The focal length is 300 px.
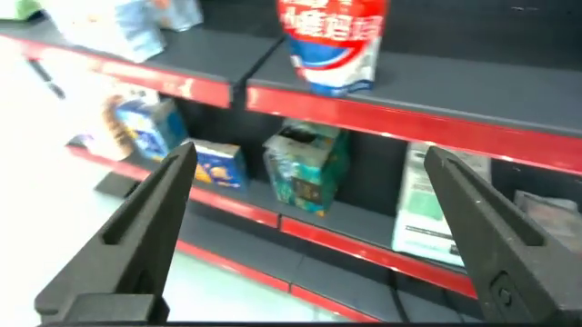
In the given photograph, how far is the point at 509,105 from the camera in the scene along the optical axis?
369 millimetres

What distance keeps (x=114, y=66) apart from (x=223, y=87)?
0.254 m

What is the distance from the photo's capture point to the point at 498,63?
43.1cm

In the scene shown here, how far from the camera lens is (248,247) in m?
1.042

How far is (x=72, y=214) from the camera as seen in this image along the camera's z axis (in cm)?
140.9

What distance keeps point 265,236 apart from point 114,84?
668 millimetres

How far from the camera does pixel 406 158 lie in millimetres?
682

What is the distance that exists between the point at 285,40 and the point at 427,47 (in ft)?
0.780

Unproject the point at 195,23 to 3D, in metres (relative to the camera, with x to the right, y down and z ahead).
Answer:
(-0.199, -0.296, 0.609)

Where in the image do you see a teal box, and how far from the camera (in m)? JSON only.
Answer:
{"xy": [307, 168], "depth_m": 0.607}

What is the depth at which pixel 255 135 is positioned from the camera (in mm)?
874

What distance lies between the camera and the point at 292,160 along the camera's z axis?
24.13 inches

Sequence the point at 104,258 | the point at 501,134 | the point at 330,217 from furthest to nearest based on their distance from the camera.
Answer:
the point at 330,217 → the point at 501,134 → the point at 104,258

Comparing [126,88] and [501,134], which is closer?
[501,134]

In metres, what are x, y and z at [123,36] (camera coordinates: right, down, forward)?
(-0.283, -0.220, 0.497)

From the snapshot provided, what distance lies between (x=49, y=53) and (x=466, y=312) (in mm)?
1245

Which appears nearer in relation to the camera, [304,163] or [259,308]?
[304,163]

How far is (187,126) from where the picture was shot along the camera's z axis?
93.5 centimetres
